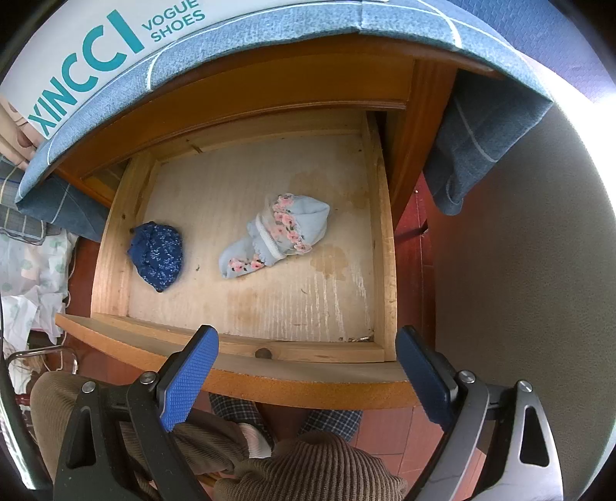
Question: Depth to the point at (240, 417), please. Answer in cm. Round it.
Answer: 38cm

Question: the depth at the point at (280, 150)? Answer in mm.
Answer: 303mm

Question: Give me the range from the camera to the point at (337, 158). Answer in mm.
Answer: 286mm

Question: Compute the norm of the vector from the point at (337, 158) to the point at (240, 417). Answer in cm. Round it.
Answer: 49cm

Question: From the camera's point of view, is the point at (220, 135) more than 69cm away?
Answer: no

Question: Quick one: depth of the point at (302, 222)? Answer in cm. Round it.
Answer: 22cm

